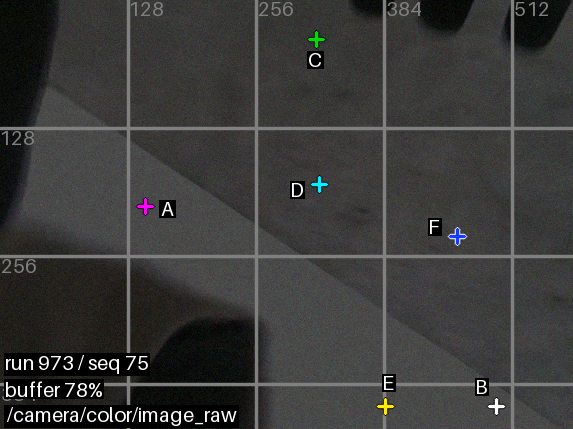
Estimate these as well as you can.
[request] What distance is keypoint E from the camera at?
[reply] It's about 43.0 cm away.
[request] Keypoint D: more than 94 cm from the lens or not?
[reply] No
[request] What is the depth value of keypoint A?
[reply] 51.7 cm, roughly.
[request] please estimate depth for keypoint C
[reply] I'd estimate 56.5 cm.
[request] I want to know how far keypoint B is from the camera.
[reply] I'd say 53.5 cm.
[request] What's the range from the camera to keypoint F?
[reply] Somewhere near 56.2 cm.
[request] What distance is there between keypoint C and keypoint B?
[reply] I'd say 38.9 cm.
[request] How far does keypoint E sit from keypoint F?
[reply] That's roughly 20.2 cm.
